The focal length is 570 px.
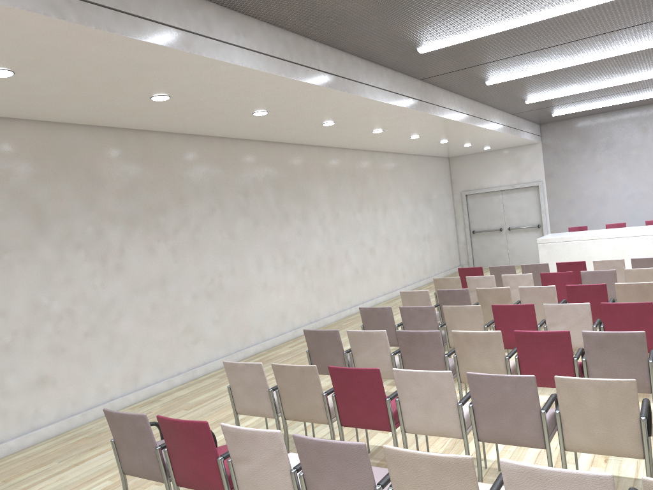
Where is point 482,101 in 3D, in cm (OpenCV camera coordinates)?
(312, -287, 1130)

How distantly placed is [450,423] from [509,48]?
5.53 meters

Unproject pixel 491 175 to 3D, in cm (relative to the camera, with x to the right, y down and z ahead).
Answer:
(492, -208, 1689)

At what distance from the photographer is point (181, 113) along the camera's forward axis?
684 cm

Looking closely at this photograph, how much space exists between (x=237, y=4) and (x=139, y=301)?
4.07 metres

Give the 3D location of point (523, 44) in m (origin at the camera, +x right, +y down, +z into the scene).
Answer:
(2.59, -2.64, 7.43)

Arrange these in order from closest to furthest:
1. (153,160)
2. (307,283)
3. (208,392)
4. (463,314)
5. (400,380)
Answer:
(400,380), (463,314), (208,392), (153,160), (307,283)

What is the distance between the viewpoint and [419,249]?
1515cm

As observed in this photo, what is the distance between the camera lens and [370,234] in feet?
42.2

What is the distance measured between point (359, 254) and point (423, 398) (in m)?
8.44

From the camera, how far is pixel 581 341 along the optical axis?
5.74 meters

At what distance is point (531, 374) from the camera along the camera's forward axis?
4.83m

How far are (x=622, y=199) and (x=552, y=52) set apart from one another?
8610 millimetres

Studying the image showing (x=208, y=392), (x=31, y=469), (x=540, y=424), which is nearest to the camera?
(x=540, y=424)

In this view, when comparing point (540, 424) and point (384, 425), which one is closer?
point (540, 424)

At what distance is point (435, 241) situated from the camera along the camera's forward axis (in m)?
16.1

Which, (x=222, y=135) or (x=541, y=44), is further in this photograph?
(x=222, y=135)

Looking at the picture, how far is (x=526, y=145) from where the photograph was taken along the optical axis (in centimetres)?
1627

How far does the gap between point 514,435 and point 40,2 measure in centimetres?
411

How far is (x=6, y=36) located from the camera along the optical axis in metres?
3.85

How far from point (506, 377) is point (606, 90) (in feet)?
33.2

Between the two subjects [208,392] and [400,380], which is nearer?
[400,380]

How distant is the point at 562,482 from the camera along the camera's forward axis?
230 centimetres
